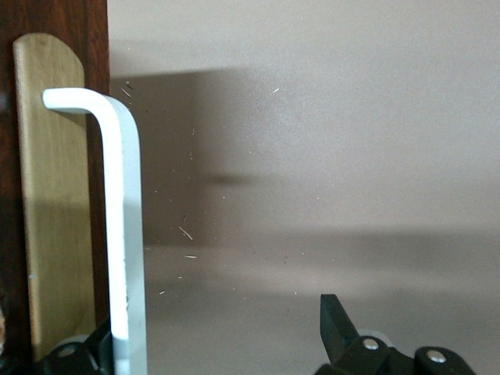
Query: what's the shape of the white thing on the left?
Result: it's a long bar that bends over in a rounded curve at the top.
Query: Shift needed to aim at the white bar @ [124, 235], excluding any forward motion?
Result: 3 cm left, 5 cm up
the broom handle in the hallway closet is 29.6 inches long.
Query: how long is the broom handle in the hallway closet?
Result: 29.6 inches
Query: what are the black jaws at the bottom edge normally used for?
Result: gripping and picking things up
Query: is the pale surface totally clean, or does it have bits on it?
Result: it has small bits or flecks scattered on it.
